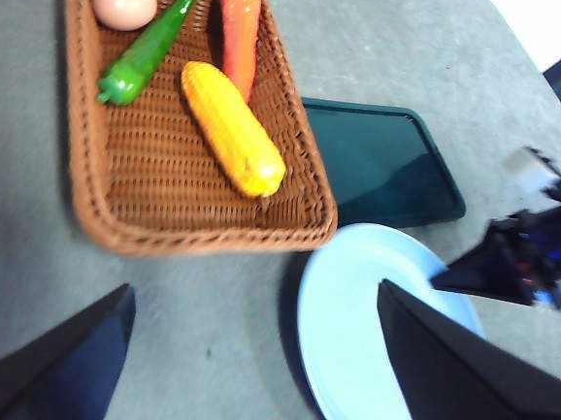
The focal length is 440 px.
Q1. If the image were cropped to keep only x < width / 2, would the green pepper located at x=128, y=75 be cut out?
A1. no

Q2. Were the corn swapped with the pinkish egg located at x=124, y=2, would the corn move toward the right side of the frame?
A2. no

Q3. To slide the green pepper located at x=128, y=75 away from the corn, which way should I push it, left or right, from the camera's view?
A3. left

